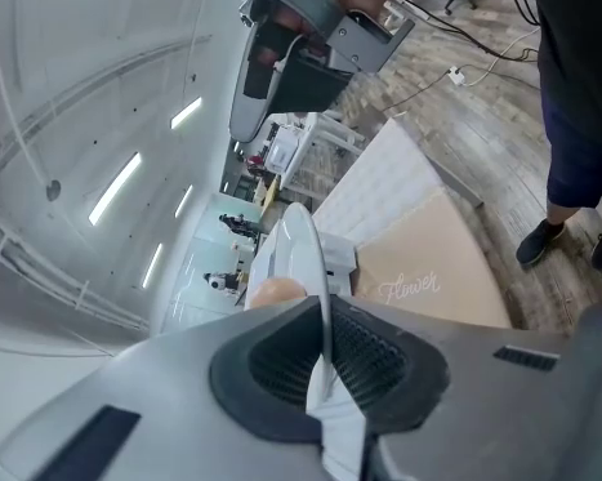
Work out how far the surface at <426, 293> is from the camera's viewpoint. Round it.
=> roughly 33 cm
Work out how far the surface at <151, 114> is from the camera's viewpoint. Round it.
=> roughly 281 cm
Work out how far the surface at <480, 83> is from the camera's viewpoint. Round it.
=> roughly 71 cm
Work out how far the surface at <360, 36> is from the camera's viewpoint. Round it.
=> roughly 10 cm
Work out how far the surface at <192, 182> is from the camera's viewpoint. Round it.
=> roughly 530 cm
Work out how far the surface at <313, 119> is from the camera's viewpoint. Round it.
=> roughly 155 cm
